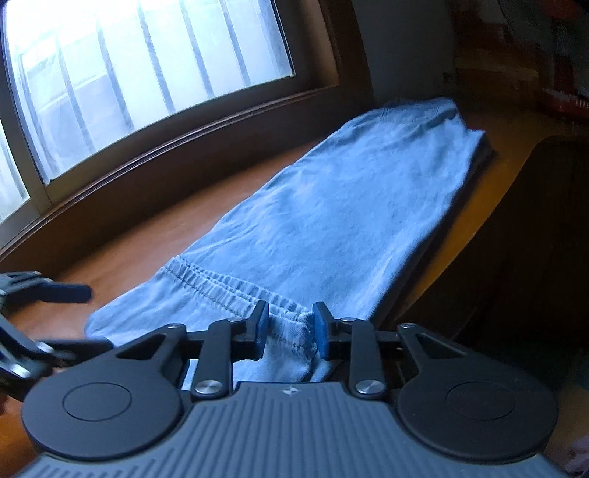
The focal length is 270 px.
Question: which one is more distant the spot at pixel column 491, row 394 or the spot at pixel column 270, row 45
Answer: Comparing the spot at pixel column 270, row 45 and the spot at pixel column 491, row 394, the more distant object is the spot at pixel column 270, row 45.

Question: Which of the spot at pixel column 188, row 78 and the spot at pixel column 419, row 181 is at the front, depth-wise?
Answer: Of the spot at pixel column 188, row 78 and the spot at pixel column 419, row 181, the one in front from the camera's view is the spot at pixel column 419, row 181.

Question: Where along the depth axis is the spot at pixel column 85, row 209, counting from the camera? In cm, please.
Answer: From the lens, the spot at pixel column 85, row 209 is about 30.2 cm away.

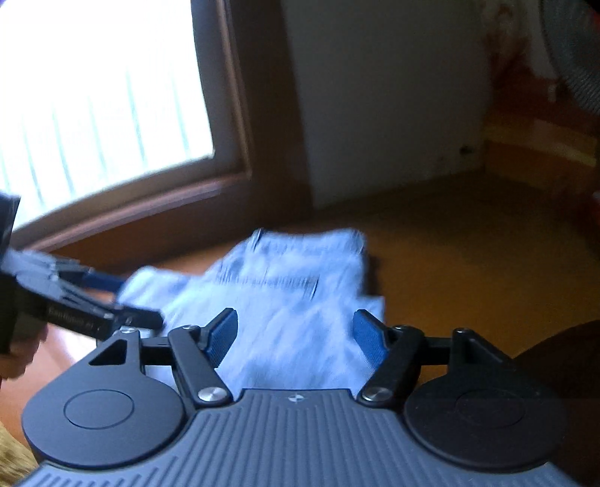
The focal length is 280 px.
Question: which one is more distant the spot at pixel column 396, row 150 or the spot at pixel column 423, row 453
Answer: Comparing the spot at pixel column 423, row 453 and the spot at pixel column 396, row 150, the more distant object is the spot at pixel column 396, row 150.

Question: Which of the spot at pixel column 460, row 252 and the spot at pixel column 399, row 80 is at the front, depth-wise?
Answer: Of the spot at pixel column 460, row 252 and the spot at pixel column 399, row 80, the one in front from the camera's view is the spot at pixel column 460, row 252.

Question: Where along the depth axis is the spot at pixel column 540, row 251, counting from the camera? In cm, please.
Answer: From the lens, the spot at pixel column 540, row 251 is about 28.3 cm away.

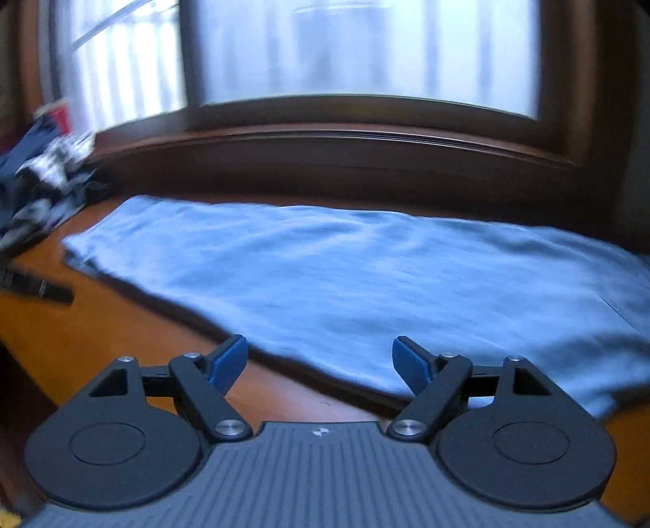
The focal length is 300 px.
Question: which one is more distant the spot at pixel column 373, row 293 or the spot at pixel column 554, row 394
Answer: Comparing the spot at pixel column 554, row 394 and the spot at pixel column 373, row 293, the more distant object is the spot at pixel column 373, row 293.

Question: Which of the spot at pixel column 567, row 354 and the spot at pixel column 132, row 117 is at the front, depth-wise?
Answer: Of the spot at pixel column 567, row 354 and the spot at pixel column 132, row 117, the one in front from the camera's view is the spot at pixel column 567, row 354.

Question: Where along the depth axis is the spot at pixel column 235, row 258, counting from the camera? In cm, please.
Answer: From the lens, the spot at pixel column 235, row 258 is about 28.6 cm away.

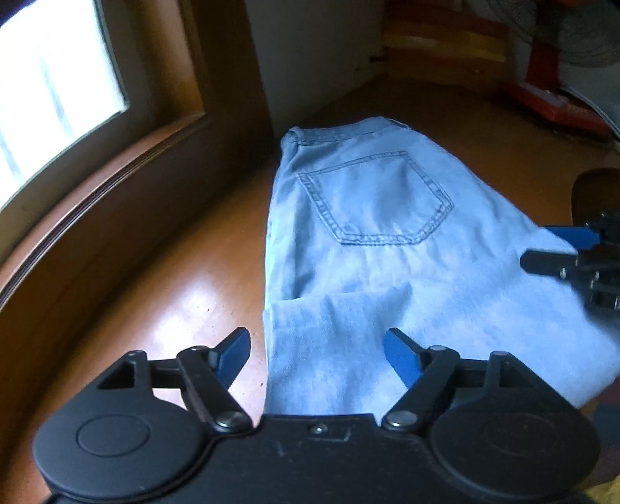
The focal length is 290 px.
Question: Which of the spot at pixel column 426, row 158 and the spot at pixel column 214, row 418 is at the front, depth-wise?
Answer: Of the spot at pixel column 426, row 158 and the spot at pixel column 214, row 418, the one in front from the camera's view is the spot at pixel column 214, row 418.

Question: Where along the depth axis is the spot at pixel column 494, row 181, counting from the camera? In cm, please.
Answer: From the lens, the spot at pixel column 494, row 181 is about 30.6 cm away.

